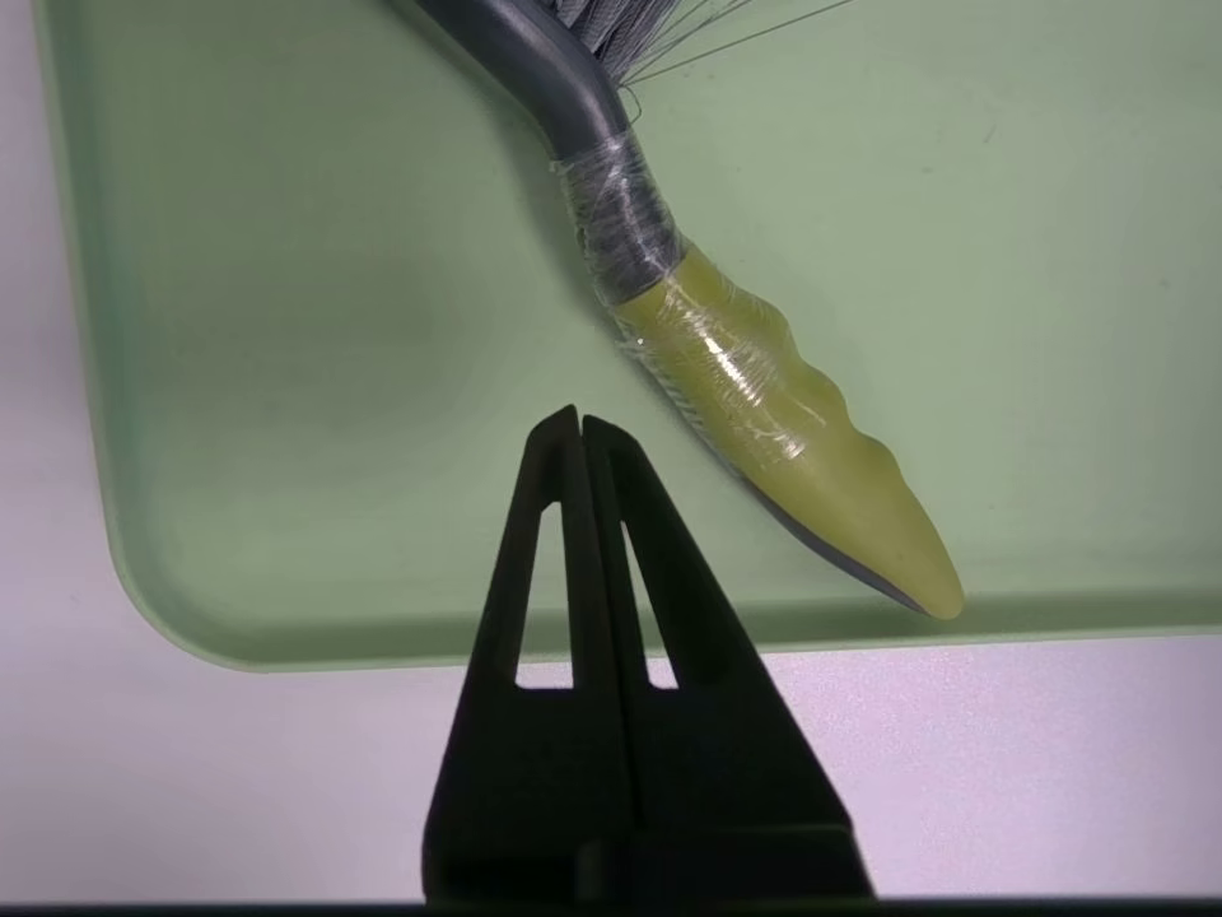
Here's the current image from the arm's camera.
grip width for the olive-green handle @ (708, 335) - 2.6 centimetres
